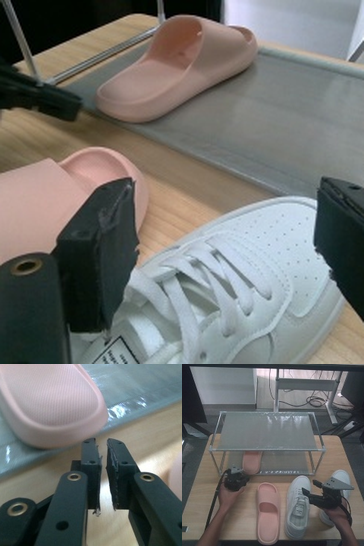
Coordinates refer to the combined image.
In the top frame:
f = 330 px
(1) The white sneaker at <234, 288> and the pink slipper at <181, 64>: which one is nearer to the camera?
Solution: the white sneaker
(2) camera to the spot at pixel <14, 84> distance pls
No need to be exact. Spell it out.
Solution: thirty centimetres
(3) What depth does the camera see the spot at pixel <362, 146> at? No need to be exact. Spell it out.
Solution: thirty-three centimetres
